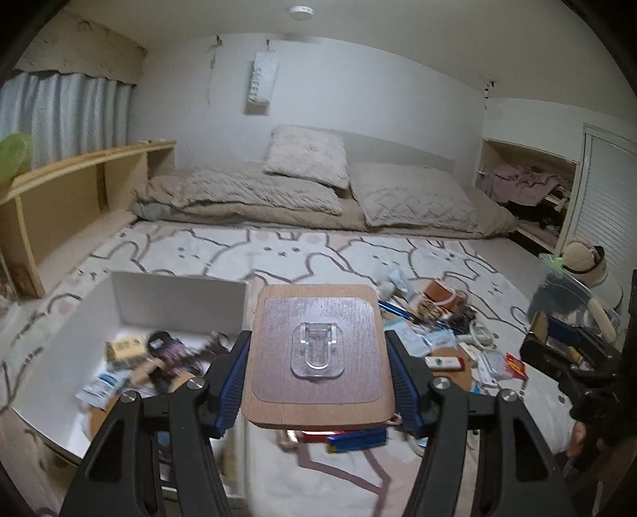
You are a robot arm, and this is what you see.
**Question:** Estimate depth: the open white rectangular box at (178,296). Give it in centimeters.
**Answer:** approx. 35.9 centimetres

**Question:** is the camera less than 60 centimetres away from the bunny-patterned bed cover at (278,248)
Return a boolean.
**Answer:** false

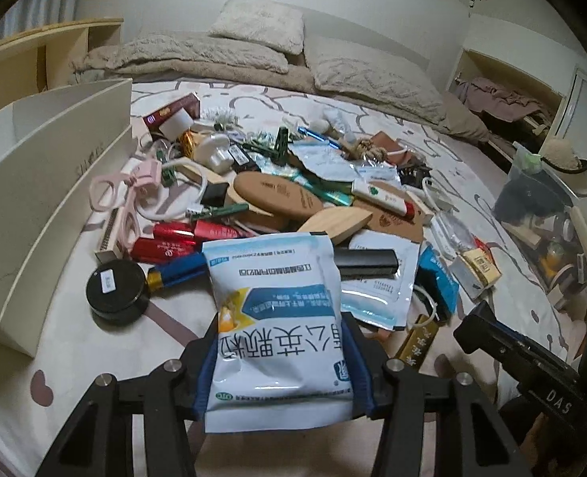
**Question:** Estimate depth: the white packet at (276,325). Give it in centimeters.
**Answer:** approx. 9.0 centimetres

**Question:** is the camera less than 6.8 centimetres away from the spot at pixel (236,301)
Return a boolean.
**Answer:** false

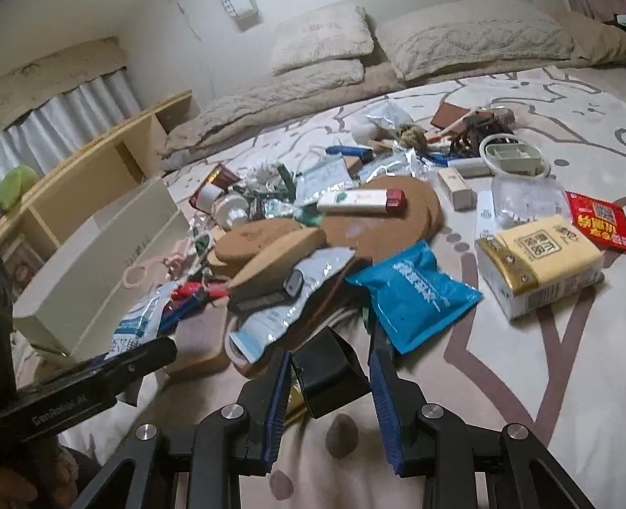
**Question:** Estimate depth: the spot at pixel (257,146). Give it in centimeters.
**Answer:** approx. 79.2 centimetres

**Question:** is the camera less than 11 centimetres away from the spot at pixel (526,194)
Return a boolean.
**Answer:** false

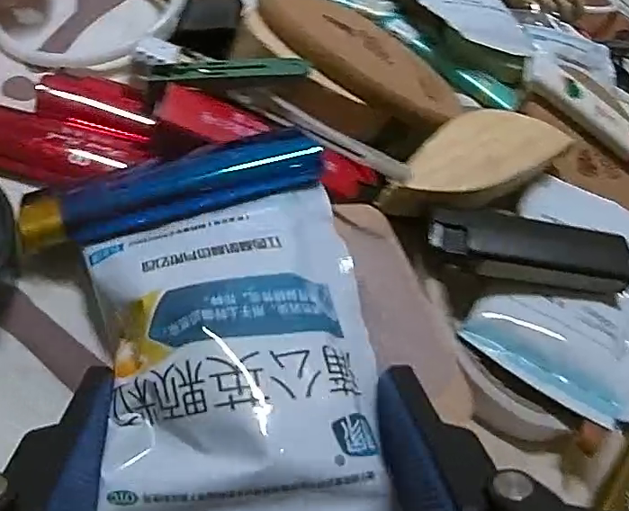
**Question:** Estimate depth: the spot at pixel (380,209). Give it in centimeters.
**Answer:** approx. 17.8 centimetres

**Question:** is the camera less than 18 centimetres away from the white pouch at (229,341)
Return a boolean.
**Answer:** true

